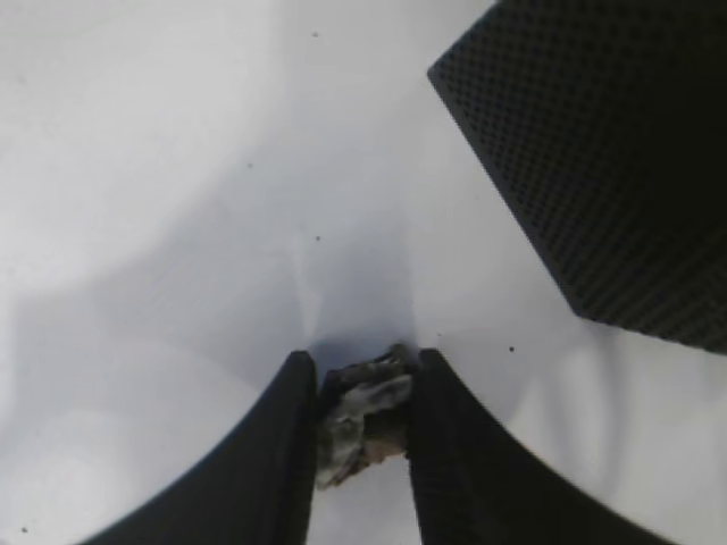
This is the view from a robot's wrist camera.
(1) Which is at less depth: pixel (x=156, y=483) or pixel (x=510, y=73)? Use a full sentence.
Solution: Between pixel (x=156, y=483) and pixel (x=510, y=73), the lens is nearest to pixel (x=510, y=73).
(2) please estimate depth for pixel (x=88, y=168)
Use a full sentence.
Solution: Pixel (x=88, y=168) is at a depth of 11.7 cm.
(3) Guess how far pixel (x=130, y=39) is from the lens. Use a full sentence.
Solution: Pixel (x=130, y=39) sits 11.8 cm from the camera.
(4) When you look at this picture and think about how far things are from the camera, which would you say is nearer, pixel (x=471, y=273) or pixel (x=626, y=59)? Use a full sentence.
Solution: In the depth comparison of pixel (x=471, y=273) and pixel (x=626, y=59), the closer one is pixel (x=626, y=59).
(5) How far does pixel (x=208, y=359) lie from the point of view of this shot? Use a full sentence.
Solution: From where the picture was taken, pixel (x=208, y=359) is about 12.3 cm away.
